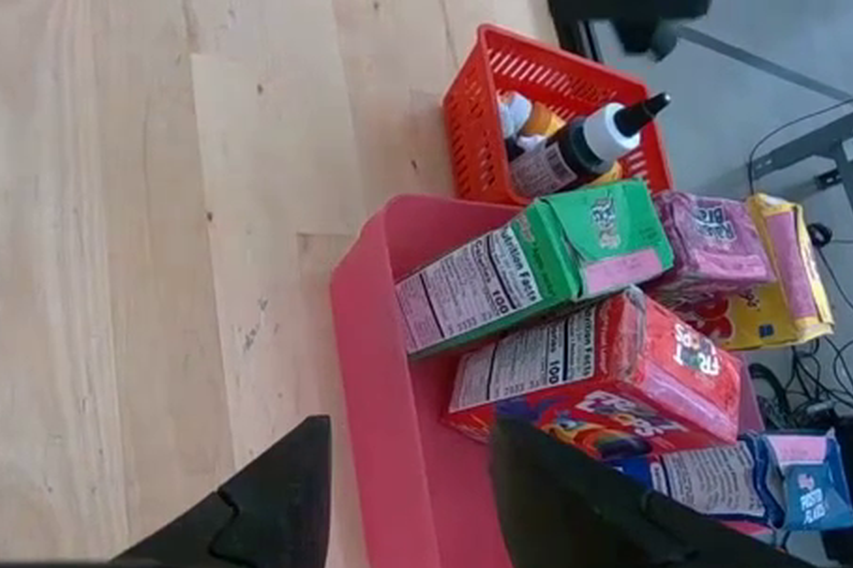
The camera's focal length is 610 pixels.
How far must you still advance to be level with the pink tray near [394, 445] in cm?
~12.9 centimetres
In the gripper frame, how far must I translate up or down so I'm aligned with the pink tray near [394, 445] in cm?
down by 7.8 centimetres
